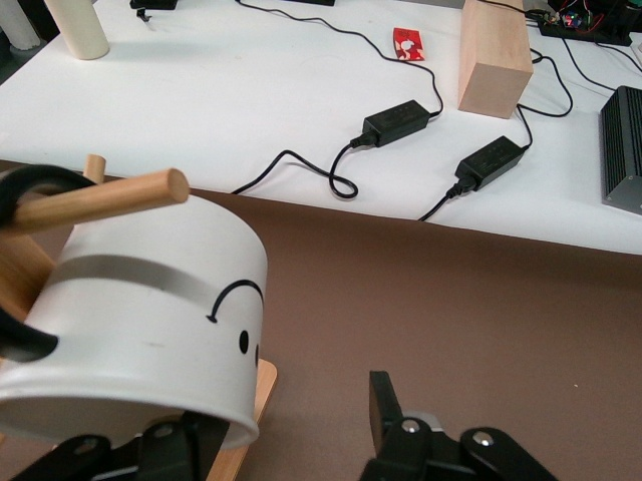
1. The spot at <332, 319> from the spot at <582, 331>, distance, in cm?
roughly 29.7cm
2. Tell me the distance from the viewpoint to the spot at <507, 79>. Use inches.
Maybe 25.5in.
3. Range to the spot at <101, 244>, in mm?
Approximately 136mm.
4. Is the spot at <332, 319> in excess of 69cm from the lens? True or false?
false
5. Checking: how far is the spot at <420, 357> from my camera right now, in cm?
That's 42.5cm.
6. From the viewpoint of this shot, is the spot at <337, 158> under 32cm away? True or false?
false
